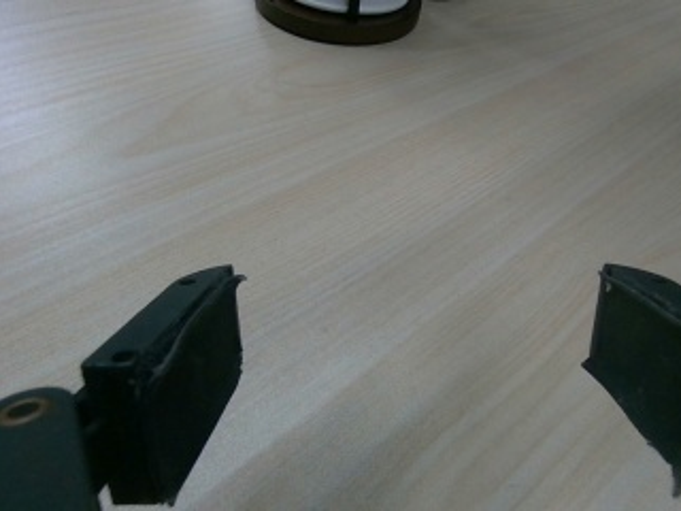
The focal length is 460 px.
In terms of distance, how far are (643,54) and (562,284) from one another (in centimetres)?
25.1

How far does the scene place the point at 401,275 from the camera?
164 millimetres

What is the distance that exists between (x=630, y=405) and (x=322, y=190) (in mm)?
137

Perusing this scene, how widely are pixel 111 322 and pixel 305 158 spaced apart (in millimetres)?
100

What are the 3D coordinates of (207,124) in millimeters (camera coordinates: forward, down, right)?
(212, -58, -59)

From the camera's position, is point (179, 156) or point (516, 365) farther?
point (179, 156)

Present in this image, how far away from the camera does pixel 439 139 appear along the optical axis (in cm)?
22.1

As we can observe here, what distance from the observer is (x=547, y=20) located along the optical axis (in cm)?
33.2

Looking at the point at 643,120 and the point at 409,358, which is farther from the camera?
the point at 643,120

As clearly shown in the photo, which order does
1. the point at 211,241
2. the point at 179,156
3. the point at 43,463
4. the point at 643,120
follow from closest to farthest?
the point at 43,463
the point at 211,241
the point at 179,156
the point at 643,120

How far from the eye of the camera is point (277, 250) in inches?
6.58

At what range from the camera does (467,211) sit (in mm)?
189

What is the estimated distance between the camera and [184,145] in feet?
0.659

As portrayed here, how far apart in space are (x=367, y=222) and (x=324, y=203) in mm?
19

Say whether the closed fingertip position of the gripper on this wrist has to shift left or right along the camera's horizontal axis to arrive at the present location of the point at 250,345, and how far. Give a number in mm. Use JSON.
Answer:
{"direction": "left", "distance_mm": 47}

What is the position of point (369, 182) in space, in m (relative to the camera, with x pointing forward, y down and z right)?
(0.196, -0.031, 0.013)

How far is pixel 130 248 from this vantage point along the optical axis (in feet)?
0.535

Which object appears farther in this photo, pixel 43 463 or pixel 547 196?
pixel 547 196

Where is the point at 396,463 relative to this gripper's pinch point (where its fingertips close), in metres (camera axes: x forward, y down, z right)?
(0.009, 0.048, -0.005)

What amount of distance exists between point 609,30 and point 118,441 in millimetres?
407

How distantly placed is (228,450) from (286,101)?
16.6 centimetres

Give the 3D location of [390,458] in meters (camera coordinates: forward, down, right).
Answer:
(0.122, 0.054, 0.014)

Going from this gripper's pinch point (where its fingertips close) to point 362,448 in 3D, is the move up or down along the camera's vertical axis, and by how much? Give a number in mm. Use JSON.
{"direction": "down", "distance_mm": 44}

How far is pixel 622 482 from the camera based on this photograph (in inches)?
4.78

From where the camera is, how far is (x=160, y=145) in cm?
20.0

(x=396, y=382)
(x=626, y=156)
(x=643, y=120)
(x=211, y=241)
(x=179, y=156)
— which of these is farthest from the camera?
(x=643, y=120)

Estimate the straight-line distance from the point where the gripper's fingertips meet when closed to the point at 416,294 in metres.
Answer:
0.048
